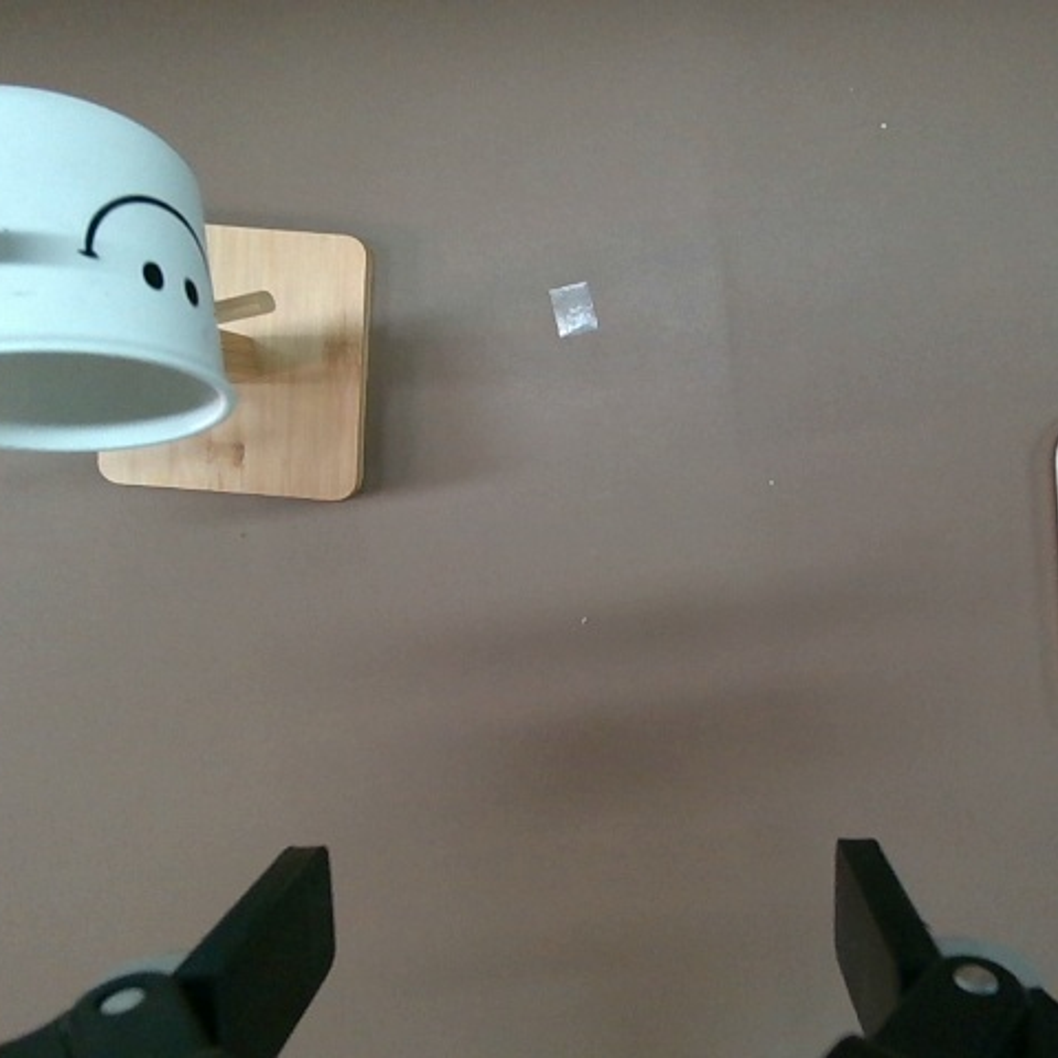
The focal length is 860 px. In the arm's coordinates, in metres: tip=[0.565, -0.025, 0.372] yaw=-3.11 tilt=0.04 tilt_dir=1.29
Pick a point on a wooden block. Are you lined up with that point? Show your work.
Wooden block: at (292, 439)
Where the gripper would land: (636, 559)
Error right in the picture ~ -0.210 m
Error up in the picture ~ 0.080 m
Picture right, in the arm's axes = (cos(yaw), sin(yaw)) = (cos(-3.11), sin(-3.11)) = (-1.000, -0.032)
Picture up, in the arm's axes = (-sin(yaw), cos(yaw)) = (0.032, -1.000)
Move = error right * picture right + error up * picture up = -0.210 * (-1.000, -0.032) + 0.080 * (0.032, -1.000) = (0.213, -0.073) m
Goal = tip + move = (0.565, -0.025) + (0.213, -0.073) = (0.778, -0.098) m
Distance to move = sqrt(0.213**2 + (-0.073)**2) = 0.225 m
Lined up (within 0.02 m)? 0.225 >= 0.02, so no
